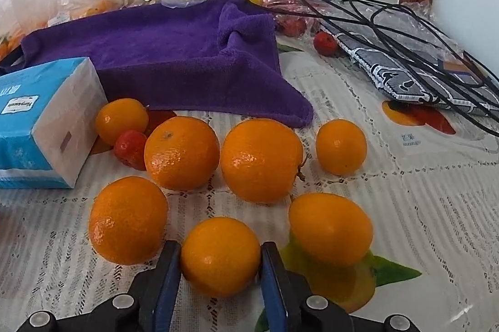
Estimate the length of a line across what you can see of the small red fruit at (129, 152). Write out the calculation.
True size ~ 2.2 cm
Endpoints: (129, 166), (130, 130)
Apparent size = sqrt((130 - 129)**2 + (166 - 130)**2) = 36 px
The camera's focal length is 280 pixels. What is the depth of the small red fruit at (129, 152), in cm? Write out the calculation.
Distance = focal length * true size / apparent size = 280 * 2.2 / 36 = 17.1 cm
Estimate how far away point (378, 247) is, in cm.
12.8
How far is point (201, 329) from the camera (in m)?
0.106
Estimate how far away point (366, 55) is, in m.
0.227
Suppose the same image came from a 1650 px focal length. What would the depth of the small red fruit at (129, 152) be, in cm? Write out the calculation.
Distance = focal length * true size / apparent size = 1650 * 2.2 / 36 = 100.8 cm
